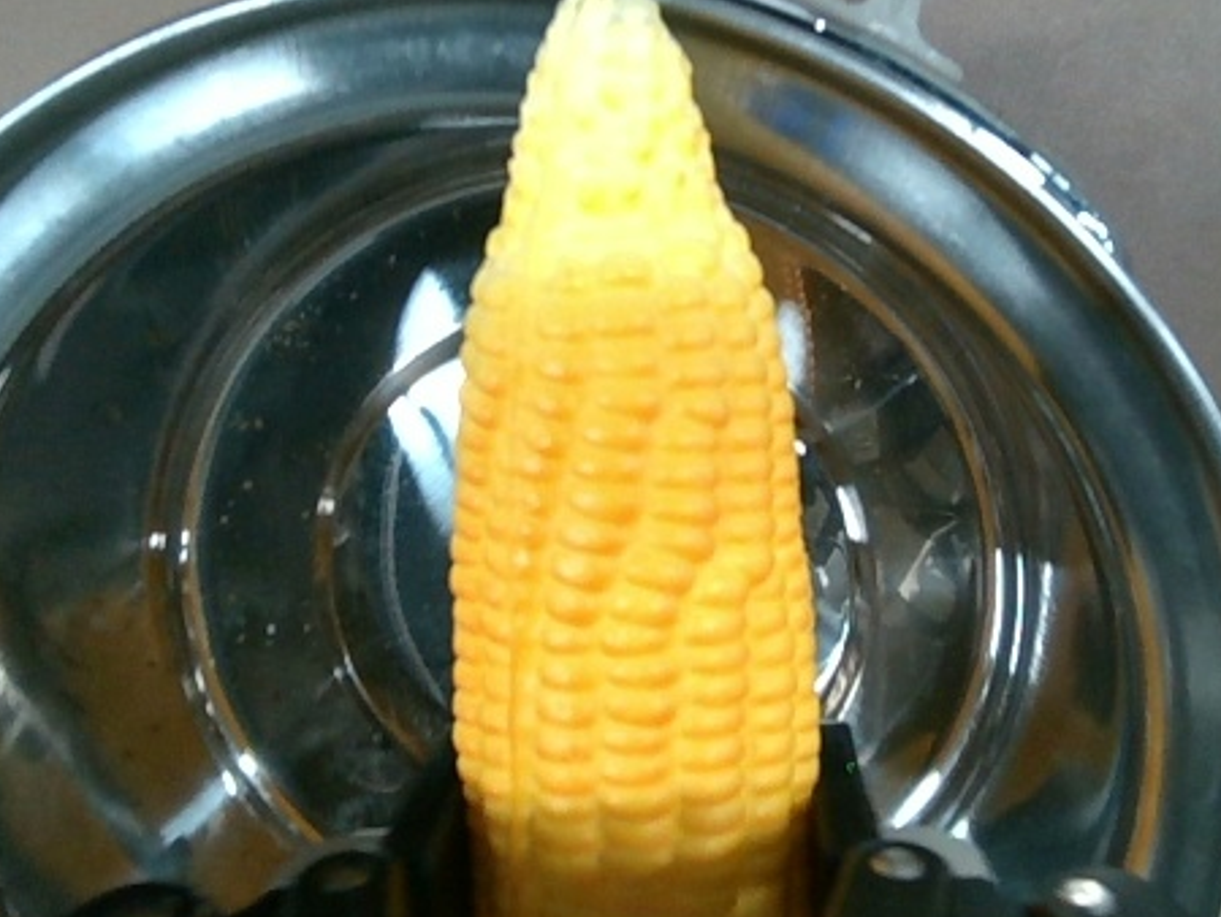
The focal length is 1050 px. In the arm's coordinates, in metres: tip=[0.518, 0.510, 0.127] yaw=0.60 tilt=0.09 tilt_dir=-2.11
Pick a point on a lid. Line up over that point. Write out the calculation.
Lid: at (156, 373)
Spot straight below the gripper: (651, 771)
Error right in the picture ≈ -0.094 m
Error up in the picture ≈ 0.059 m
Picture right, in the arm's axes = (cos(yaw), sin(yaw)) = (cos(0.60), sin(0.60)) = (0.825, 0.565)
Picture up, in the arm's axes = (-sin(yaw), cos(yaw)) = (-0.565, 0.825)
Move = error right × picture right + error up × picture up = -0.094 × (0.825, 0.565) + 0.059 × (-0.565, 0.825) = (-0.111, -0.004) m
Goal = tip + move = (0.518, 0.510) + (-0.111, -0.004) = (0.407, 0.506) m
Length of the move = √((-0.111)² + (-0.004)²) = 0.111 m
Already lined up (within 0.02 m)? 0.111 ≥ 0.02, so no
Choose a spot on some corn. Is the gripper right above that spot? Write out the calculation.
Corn: at (638, 712)
Spot straight below the gripper: (651, 771)
Error right in the picture ≈ 0.004 m
Error up in the picture ≈ 0.026 m
Picture right, in the arm's axes = (cos(yaw), sin(yaw)) = (cos(0.60), sin(0.60)) = (0.825, 0.565)
Picture up, in the arm's axes = (-sin(yaw), cos(yaw)) = (-0.565, 0.825)
Move = error right × picture right + error up × picture up = 0.004 × (0.825, 0.565) + 0.026 × (-0.565, 0.825) = (-0.011, 0.024) m
Goal = tip + move = (0.518, 0.510) + (-0.011, 0.024) = (0.507, 0.534) m
Length of the move = √((-0.011)² + 0.024²) = 0.026 m
Lined up (within 0.02 m)? 0.026 ≥ 0.02, so no
